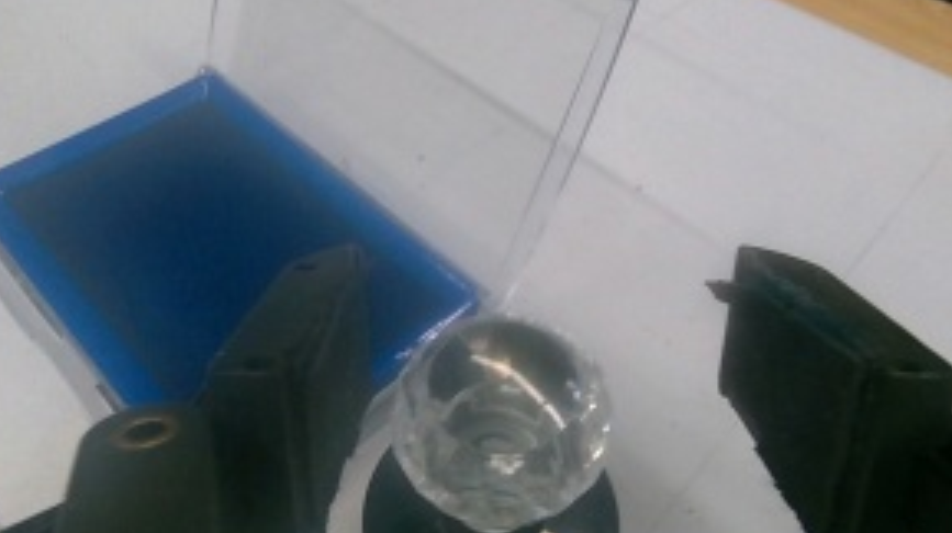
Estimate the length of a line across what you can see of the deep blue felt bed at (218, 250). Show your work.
Physical size ≈ 8.3 cm
Endpoints: (87, 353), (328, 165)
Size in pixels = √((328 - 87)² + (353 - 165)²) = 306 px
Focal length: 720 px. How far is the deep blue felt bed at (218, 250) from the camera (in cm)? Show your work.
Distance = focal length · physical size / size in pixels = 720 · 8.3 / 306 = 19.5 cm
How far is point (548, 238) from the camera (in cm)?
22.3
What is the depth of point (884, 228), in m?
0.23
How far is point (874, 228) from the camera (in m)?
0.23
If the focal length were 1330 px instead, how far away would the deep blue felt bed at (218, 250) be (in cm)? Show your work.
Distance = focal length · physical size / size in pixels = 1330 · 8.3 / 306 = 36.1 cm
